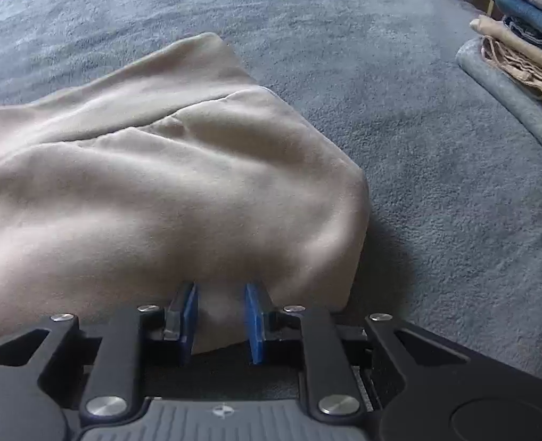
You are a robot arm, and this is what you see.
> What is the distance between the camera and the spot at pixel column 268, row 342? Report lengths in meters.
Approximately 0.100 m
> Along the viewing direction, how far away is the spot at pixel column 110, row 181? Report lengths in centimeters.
Approximately 18.9 cm
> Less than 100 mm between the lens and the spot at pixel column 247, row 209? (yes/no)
No
